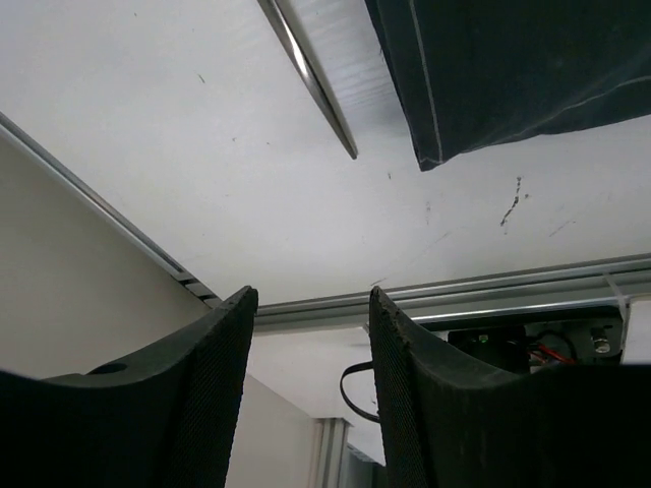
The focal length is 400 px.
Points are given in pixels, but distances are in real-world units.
the spot at pixel (449, 267) / the spot at pixel (516, 241) distance ... 2.0 in
the spot at pixel (101, 150) → the spot at pixel (518, 137) length ... 9.7 in
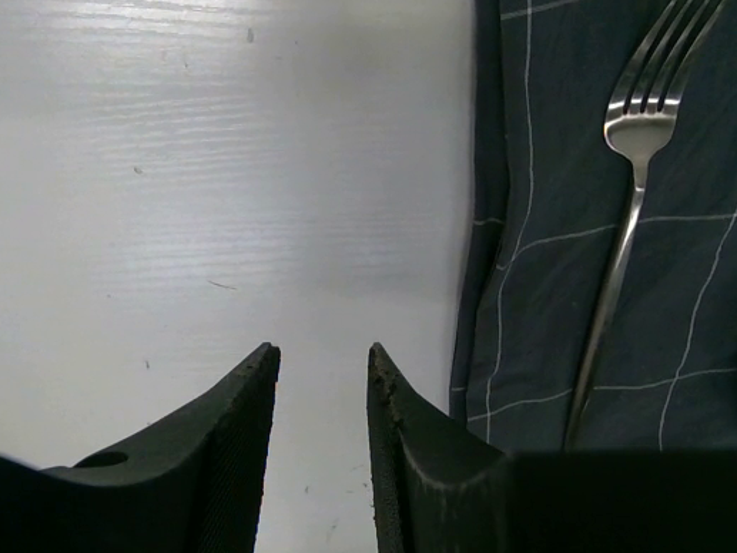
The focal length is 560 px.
the spot at pixel (689, 188) / the spot at pixel (642, 424) distance ... 5.1 in
the spot at pixel (54, 140) → the spot at pixel (674, 317) length ... 10.5 in
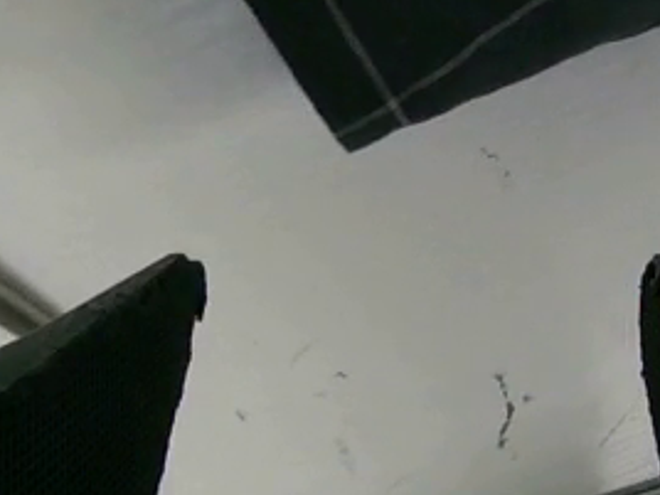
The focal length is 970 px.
the spot at pixel (284, 469) / the spot at pixel (538, 40) distance ... 6.7 in
the spot at pixel (318, 257) → the spot at pixel (646, 75) length ... 3.3 in
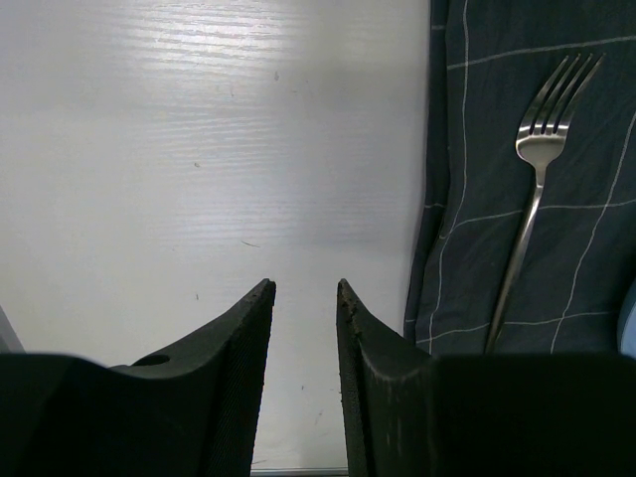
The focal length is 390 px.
the spot at pixel (503, 85) / the spot at pixel (545, 228) distance ... 3.6 in
the spot at pixel (134, 95) → the spot at pixel (582, 248) length ... 10.7 in
